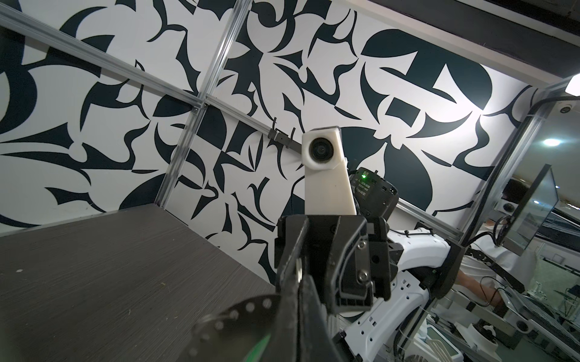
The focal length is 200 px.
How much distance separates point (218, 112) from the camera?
0.810m

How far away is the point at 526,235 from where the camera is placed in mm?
586

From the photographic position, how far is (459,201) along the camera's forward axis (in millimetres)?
657

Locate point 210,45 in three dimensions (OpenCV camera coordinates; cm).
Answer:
(-32.0, -43.8, 73.9)

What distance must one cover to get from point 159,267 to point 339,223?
603 mm

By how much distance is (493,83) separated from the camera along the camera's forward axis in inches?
25.02

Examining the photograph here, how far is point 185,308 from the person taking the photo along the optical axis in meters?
0.485

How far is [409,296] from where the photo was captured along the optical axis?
410 mm

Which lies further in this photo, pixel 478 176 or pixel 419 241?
pixel 478 176

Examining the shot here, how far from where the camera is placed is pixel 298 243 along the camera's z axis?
0.138 m

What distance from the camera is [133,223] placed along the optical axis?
64.6cm

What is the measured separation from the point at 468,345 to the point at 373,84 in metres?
1.201

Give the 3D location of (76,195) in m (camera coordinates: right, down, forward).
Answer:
(-0.614, 0.059, 0.562)

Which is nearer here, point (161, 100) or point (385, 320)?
point (385, 320)

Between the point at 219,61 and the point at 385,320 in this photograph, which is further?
the point at 219,61

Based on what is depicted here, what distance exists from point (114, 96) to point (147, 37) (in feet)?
0.569

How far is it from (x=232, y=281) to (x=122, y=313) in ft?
0.900

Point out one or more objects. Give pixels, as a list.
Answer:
- holed silver disc (239,316)
